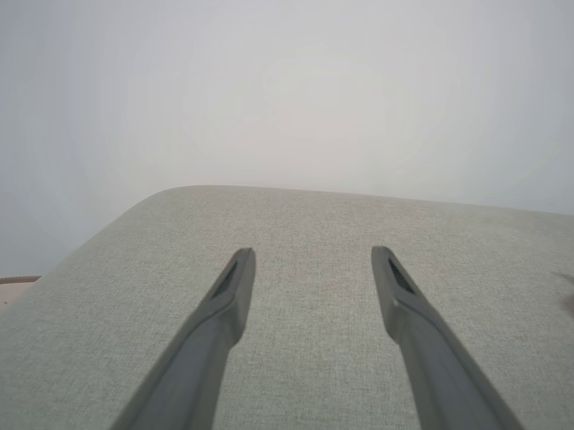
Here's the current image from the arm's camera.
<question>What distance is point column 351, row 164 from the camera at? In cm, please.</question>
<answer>69</answer>
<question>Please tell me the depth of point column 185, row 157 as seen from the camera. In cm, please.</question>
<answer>73</answer>
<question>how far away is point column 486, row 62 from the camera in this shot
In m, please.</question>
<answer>0.55</answer>
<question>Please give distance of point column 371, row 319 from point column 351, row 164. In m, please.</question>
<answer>0.49</answer>
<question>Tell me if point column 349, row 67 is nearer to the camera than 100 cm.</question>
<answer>yes</answer>
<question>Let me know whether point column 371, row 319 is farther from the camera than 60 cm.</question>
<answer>no</answer>
